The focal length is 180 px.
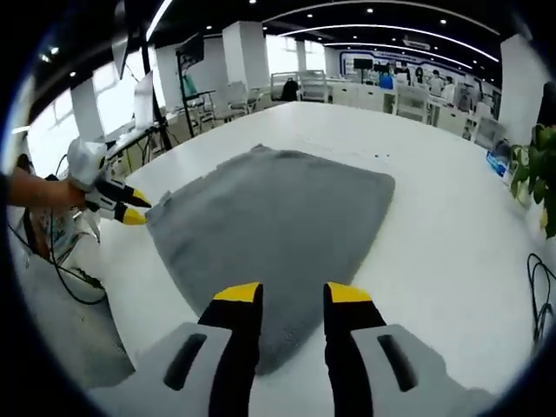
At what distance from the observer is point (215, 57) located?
3449 millimetres

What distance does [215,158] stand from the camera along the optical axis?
469 mm

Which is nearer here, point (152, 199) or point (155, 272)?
point (155, 272)

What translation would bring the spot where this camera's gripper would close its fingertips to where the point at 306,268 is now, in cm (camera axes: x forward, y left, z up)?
(7.6, -1.1, -2.0)

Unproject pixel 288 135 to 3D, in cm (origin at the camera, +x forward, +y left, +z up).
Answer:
(55.0, -0.5, 21.4)

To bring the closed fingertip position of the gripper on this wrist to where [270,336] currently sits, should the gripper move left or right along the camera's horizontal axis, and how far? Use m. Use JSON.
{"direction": "left", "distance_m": 0.028}

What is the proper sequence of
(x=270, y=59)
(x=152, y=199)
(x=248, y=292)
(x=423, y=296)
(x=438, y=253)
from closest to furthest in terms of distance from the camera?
(x=248, y=292) → (x=423, y=296) → (x=438, y=253) → (x=152, y=199) → (x=270, y=59)

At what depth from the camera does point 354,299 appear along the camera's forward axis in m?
0.085

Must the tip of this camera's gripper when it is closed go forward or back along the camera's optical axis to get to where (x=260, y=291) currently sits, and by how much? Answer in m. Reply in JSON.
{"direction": "back", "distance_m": 0.028}

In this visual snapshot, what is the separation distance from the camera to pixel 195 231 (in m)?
0.263

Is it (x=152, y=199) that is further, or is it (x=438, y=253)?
(x=152, y=199)

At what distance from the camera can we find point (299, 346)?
0.134 m

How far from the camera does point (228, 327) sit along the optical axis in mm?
62

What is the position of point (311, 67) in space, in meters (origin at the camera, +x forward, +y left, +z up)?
(5.183, -0.851, 4.815)

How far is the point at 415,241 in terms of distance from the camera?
0.679ft

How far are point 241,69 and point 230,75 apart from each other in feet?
1.407

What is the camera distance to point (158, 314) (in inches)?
6.07

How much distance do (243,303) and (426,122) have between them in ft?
9.064

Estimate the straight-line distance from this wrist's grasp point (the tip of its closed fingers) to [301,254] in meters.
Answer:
0.091

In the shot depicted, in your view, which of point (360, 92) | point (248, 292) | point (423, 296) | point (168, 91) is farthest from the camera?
point (168, 91)

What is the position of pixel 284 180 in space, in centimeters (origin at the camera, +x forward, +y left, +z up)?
(34.8, 0.5, 4.4)

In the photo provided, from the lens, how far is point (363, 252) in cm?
21.0

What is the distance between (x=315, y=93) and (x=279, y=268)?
290.3 centimetres

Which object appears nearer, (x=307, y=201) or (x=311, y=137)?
(x=307, y=201)

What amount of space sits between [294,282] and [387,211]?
0.180 metres

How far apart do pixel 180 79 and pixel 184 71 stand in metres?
0.120

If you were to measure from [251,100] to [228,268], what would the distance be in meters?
3.756
